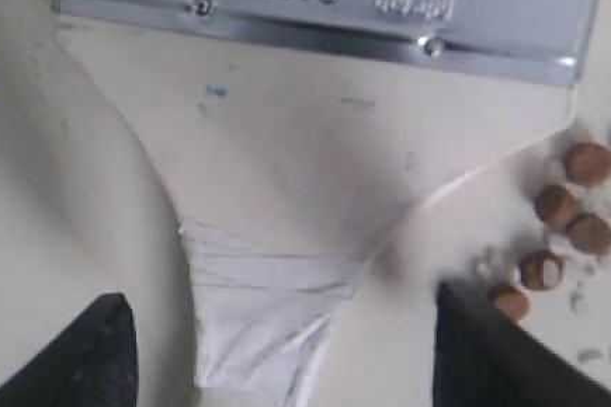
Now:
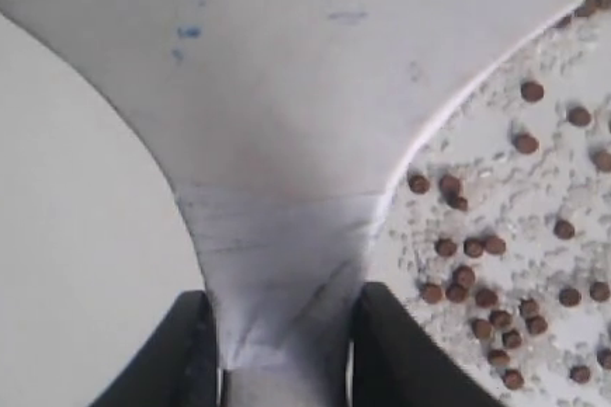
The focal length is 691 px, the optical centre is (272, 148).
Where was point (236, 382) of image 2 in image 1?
moved
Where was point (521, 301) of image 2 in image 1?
out of view
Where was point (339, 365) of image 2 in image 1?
moved
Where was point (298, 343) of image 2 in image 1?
moved
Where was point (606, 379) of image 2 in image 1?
out of view
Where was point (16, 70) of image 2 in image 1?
out of view
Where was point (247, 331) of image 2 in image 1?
moved
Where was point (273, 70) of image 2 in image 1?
moved
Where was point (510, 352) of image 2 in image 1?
out of view
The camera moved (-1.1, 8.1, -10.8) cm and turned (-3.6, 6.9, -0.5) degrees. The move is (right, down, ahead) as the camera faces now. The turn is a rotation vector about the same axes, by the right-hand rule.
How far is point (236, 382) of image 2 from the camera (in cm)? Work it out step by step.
In image 1: it moved, so can't triangulate
Depth by eye ≈ 11.3 cm
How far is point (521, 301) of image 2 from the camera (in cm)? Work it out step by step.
In image 1: out of view, so can't triangulate
Depth by eye ≈ 26.6 cm
